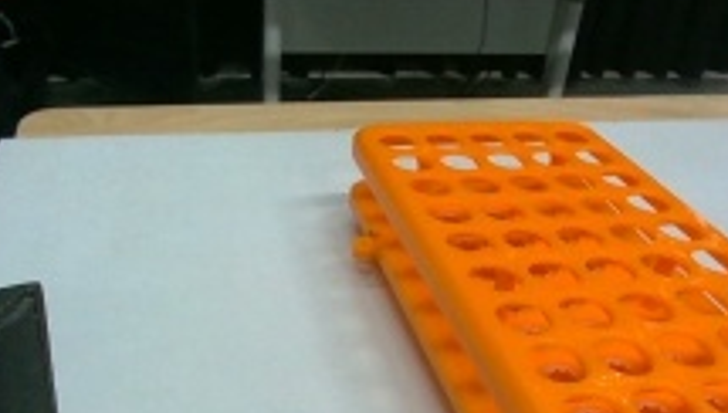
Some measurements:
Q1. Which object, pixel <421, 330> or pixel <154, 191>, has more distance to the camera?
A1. pixel <154, 191>

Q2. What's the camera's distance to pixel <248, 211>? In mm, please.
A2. 375

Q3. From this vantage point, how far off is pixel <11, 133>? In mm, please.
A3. 1464

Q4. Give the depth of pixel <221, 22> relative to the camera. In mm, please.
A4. 2199

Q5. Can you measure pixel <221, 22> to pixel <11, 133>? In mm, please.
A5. 879

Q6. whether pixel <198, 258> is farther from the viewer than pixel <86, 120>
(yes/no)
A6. No

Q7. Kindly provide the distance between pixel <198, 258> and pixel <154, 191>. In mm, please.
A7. 69

